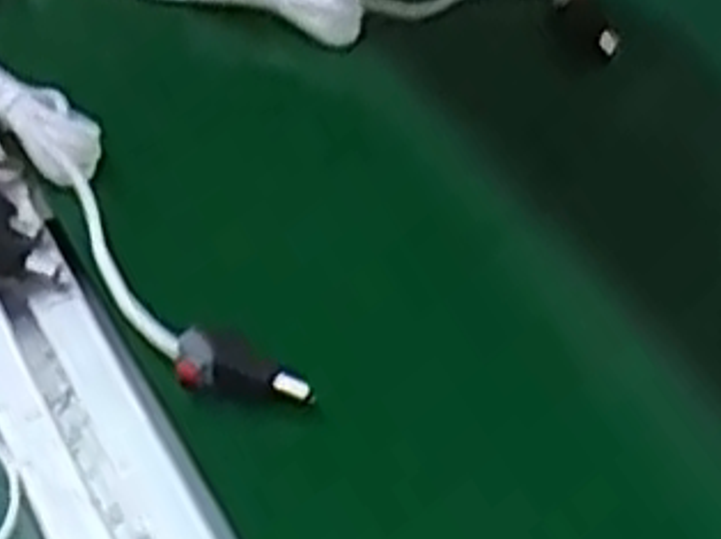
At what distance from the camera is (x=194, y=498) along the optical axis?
0.391m

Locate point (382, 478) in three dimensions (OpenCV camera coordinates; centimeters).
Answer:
(0.7, 7.2, 49.5)

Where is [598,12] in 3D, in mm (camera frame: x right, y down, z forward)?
(91, -98, 552)

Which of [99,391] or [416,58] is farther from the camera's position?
[416,58]

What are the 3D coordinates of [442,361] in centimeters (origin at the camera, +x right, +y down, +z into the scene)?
(2.8, 3.2, 49.7)

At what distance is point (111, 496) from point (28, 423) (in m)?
0.032

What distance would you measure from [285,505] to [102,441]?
0.310 ft

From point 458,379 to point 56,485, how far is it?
164 mm

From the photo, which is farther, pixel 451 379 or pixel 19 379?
pixel 451 379

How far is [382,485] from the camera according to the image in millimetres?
496

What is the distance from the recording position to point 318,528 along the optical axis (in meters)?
0.492

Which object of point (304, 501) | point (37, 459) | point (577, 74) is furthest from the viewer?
point (577, 74)

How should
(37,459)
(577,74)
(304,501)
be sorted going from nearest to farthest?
(37,459) < (304,501) < (577,74)

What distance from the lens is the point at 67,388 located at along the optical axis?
420 millimetres

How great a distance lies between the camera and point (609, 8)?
0.551 metres

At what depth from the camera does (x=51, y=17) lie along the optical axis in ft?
1.963

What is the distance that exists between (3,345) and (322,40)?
0.195 m

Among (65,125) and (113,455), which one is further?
(65,125)

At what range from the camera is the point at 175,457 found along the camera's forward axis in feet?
1.319

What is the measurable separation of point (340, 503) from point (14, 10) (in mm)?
254

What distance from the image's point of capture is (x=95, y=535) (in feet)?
1.219

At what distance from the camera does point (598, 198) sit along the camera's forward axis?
1.739ft

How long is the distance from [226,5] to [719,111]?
19.6 centimetres
